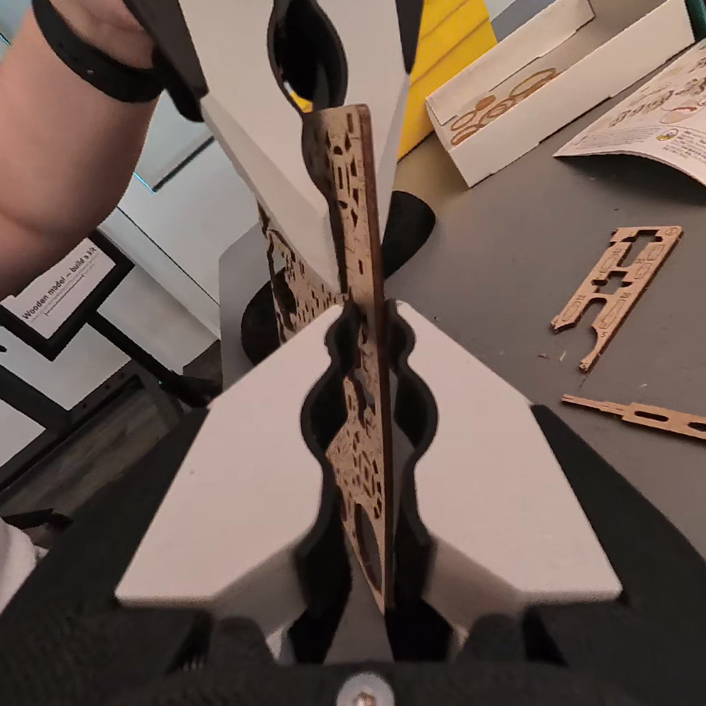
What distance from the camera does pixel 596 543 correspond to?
0.069 meters

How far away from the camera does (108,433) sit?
9.438ft

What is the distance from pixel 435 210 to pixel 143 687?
1.260ft

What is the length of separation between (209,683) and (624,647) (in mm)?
46

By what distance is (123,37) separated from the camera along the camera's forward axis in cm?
22.7

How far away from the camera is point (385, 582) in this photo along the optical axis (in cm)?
17.9

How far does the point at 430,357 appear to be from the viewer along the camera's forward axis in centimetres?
10.9

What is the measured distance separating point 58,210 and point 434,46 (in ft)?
1.223

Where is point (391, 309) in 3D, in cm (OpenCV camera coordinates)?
(1.0, -1.1, 12.9)

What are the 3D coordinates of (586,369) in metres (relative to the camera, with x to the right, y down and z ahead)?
(0.093, 0.007, 0.197)

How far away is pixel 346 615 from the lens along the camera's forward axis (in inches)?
7.62

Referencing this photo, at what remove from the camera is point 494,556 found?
0.068 metres

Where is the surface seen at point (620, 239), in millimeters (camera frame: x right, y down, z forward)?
(128, -54, 235)

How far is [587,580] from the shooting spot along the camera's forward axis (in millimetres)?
64

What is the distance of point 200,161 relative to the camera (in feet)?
8.959
